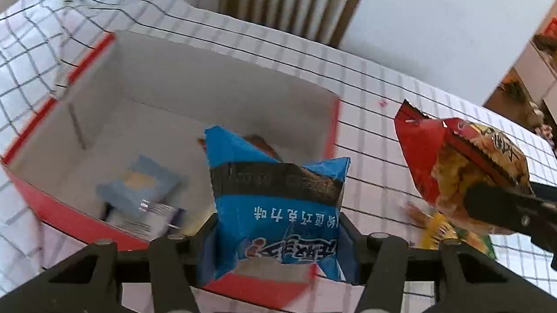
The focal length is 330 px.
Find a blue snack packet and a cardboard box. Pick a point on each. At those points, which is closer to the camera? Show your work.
Blue snack packet: pixel (277, 209), depth ~ 12.7 cm
Cardboard box: pixel (142, 94), depth ~ 40.3 cm
Compare the depths: 12.7 < 40.3
Closer to the camera: blue snack packet
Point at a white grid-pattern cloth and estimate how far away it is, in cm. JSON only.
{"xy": [20, 62], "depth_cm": 37.3}
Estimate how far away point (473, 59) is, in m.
1.206
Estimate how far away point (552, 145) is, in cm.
194.0
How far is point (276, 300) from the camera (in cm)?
27.4
